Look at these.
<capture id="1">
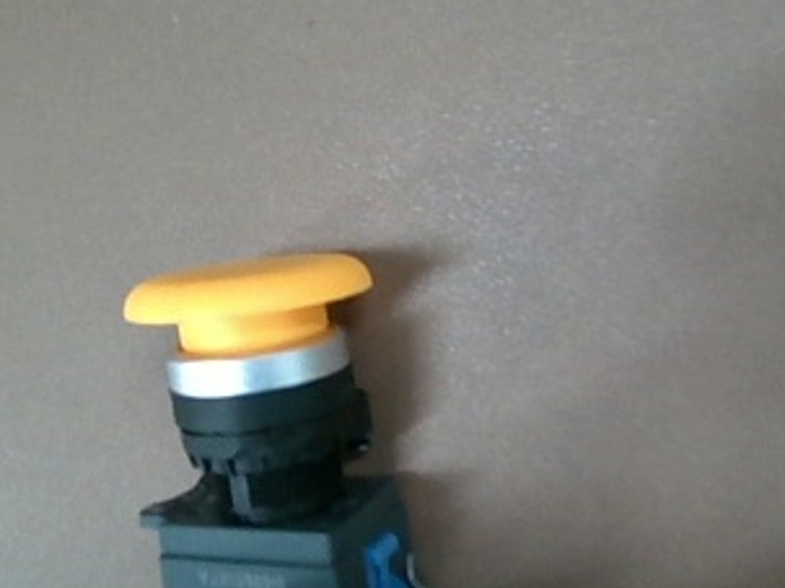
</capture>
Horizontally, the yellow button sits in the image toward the left.
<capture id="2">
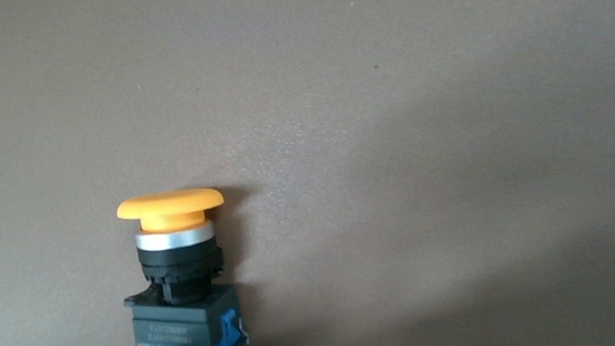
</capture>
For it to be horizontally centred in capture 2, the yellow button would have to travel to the right.
